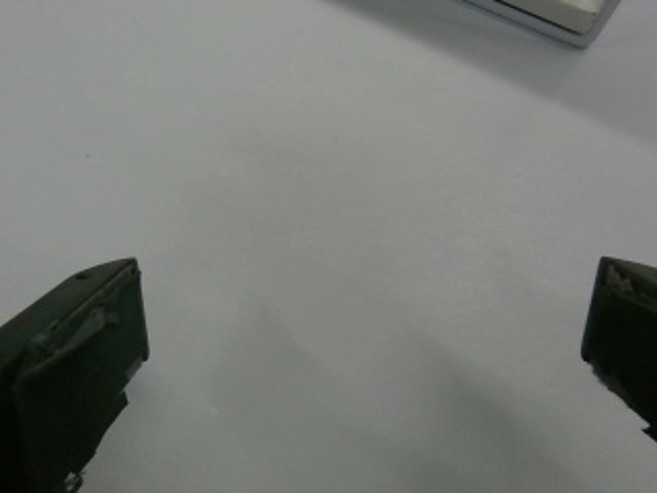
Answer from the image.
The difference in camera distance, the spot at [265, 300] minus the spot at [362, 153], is -3.2 cm.
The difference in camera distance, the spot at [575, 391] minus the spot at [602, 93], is -6.7 cm.
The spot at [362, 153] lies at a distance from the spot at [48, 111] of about 11.6 cm.
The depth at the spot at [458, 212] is 15.3 cm.
